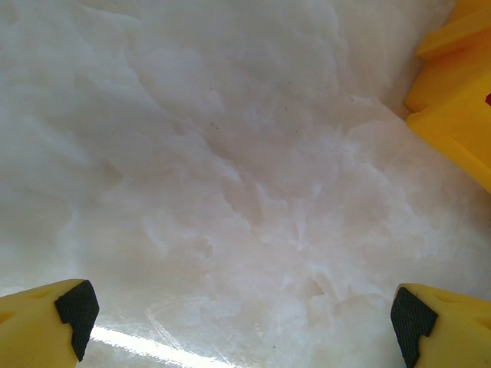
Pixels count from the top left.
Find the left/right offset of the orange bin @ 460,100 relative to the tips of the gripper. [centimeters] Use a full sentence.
The horizontal offset in the image from the tool tip to the orange bin @ 460,100 is 9.6 cm to the right.
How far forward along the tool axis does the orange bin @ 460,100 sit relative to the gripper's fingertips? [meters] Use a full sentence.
The axial distance from the jaws to the orange bin @ 460,100 is 0.067 m.
